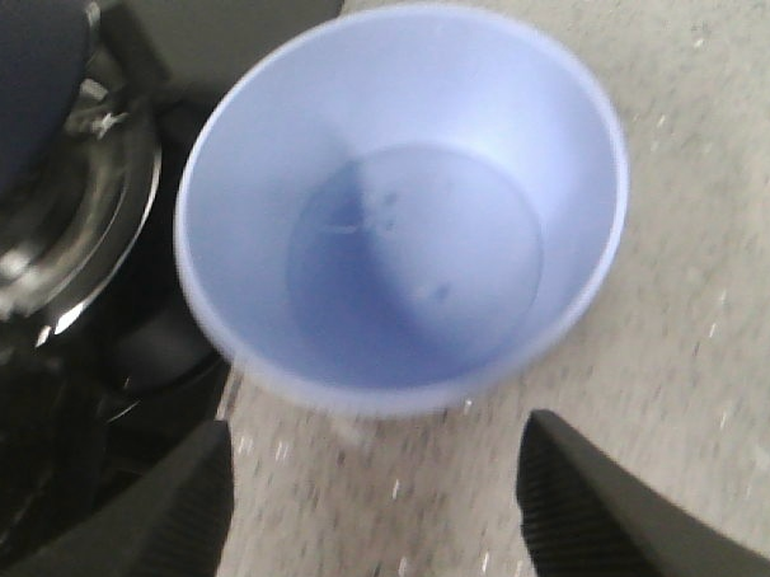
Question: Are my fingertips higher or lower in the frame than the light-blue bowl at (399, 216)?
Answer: lower

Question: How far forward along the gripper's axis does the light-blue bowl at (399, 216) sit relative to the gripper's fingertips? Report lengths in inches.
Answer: 6.4in

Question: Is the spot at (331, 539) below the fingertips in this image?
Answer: yes

